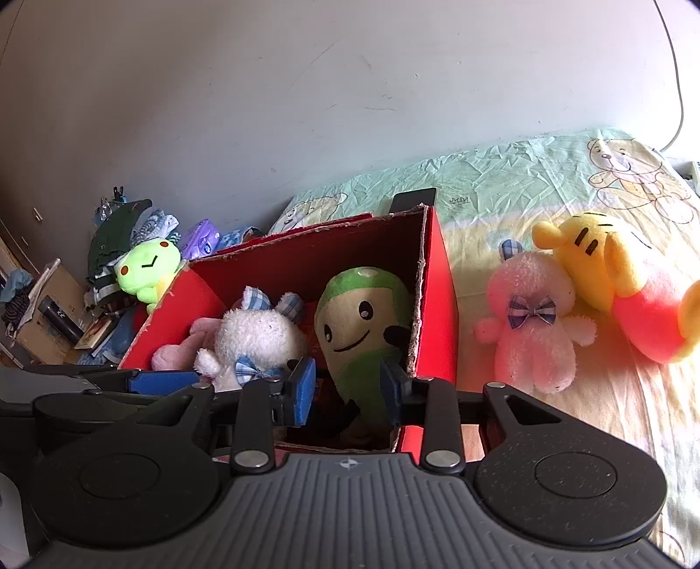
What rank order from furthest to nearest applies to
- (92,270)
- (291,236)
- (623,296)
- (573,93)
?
(92,270)
(573,93)
(291,236)
(623,296)

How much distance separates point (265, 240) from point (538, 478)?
29.9cm

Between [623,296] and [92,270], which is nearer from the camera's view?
[623,296]

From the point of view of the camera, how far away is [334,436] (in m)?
0.208

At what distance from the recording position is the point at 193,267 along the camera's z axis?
36.0 cm

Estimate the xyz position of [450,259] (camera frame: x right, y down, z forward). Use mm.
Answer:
(118, -30, 377)

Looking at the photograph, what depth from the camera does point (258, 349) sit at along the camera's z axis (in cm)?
23.8

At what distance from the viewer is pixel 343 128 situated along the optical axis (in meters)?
0.597

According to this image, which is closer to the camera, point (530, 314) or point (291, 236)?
point (530, 314)

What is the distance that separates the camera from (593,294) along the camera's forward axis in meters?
0.207

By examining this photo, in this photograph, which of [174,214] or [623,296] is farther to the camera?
[174,214]

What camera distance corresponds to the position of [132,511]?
0.115ft

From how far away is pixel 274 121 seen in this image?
1.998 feet

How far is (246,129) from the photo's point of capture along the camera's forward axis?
2.077 feet

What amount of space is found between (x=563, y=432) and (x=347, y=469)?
0.160 ft

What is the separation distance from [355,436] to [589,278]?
0.209 metres

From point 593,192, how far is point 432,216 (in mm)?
309

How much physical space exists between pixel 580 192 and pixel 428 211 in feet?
0.978

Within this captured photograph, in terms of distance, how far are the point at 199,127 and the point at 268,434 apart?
0.780 m

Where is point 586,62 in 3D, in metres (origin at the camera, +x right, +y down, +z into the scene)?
(0.423, -0.400, 0.366)

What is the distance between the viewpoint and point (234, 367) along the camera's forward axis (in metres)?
0.240

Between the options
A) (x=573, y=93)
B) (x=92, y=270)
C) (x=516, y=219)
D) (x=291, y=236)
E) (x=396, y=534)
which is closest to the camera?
(x=396, y=534)

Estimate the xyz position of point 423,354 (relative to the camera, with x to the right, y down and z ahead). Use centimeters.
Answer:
(3.7, 3.6, 16.2)
